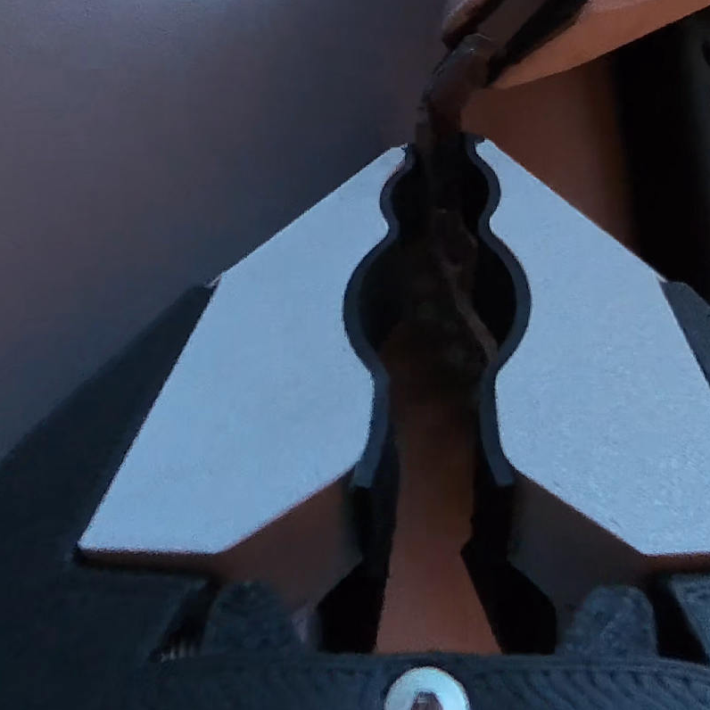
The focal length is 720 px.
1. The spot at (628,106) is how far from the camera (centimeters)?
~23.1 centimeters
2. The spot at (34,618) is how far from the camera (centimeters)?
~6.9 centimeters
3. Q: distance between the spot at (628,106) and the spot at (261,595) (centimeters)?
~22.1 centimeters
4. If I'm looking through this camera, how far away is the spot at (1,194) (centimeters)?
~11.0 centimeters
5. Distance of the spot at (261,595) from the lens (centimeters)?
~6.7 centimeters
